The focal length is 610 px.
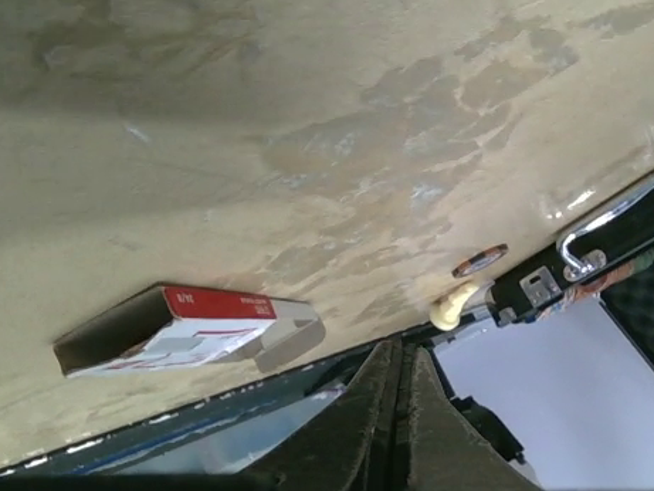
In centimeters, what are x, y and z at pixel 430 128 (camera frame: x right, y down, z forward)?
(2.8, -3.2, 16.3)

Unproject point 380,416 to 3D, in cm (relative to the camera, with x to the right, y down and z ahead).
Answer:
(0.9, 2.7, 9.5)

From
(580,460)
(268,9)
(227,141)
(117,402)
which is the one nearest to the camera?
(268,9)

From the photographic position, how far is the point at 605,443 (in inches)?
29.16

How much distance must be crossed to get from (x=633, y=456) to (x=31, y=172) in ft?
2.607

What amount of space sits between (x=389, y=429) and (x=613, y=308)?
641mm

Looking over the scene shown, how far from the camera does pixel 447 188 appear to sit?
21.9cm

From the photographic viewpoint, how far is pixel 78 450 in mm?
362

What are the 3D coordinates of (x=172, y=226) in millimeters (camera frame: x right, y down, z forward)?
(-36, -5, 155)

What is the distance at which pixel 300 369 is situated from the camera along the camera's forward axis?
0.461 m

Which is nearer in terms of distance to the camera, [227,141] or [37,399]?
[227,141]

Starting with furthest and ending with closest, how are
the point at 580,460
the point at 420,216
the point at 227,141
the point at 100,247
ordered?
1. the point at 580,460
2. the point at 420,216
3. the point at 100,247
4. the point at 227,141

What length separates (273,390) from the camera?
476 mm

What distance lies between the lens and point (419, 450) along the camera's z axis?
0.260 ft

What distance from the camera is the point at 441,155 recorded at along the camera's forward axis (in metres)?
0.187

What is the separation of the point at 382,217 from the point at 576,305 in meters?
0.620

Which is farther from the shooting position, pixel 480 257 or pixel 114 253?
pixel 480 257

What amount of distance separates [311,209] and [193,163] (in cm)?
5.5

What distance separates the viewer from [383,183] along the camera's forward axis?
188 millimetres

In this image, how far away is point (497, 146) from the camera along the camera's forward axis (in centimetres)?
20.0

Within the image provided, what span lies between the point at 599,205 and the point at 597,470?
51.3cm

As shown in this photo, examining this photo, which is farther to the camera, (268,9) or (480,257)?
(480,257)

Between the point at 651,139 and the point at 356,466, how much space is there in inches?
10.88
